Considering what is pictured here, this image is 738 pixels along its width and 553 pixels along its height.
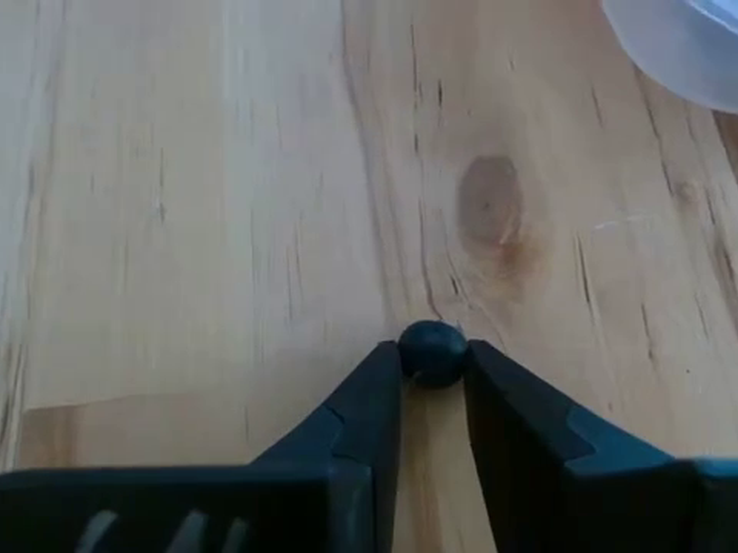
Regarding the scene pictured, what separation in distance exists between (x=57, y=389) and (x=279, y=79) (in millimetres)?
94

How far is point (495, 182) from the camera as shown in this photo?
0.414 feet

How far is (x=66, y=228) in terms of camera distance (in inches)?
4.87

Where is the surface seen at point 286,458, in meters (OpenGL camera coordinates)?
(-0.010, -0.022, -0.061)

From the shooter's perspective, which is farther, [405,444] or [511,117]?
[511,117]

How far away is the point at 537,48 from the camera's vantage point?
13.9cm

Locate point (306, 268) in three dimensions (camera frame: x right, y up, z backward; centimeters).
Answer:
(-1.5, 0.2, -12.0)

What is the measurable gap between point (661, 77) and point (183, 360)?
143 millimetres

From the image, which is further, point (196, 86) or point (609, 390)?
point (196, 86)

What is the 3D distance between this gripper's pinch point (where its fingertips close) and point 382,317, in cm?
1.7

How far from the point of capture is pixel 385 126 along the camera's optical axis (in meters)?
0.132

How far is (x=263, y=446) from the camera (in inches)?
4.23

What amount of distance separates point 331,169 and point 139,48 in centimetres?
6.6

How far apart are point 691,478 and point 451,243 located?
0.089m

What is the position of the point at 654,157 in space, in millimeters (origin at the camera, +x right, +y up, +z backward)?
(75, 31, -128)

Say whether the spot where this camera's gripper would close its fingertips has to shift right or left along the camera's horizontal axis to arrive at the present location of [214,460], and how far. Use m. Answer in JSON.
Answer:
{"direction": "left", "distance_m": 0.048}

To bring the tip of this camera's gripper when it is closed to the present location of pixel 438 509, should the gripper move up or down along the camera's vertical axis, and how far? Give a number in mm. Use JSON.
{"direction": "down", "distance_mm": 30}

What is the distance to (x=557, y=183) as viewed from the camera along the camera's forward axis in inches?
4.95

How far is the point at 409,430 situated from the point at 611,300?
57mm

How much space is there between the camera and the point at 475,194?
0.125 meters

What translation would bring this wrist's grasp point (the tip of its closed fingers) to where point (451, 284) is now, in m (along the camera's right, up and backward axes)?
(0.005, 0.017, -0.010)

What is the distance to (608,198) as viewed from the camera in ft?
0.408

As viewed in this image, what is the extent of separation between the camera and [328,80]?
13.6cm

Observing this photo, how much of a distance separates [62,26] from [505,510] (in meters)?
0.165
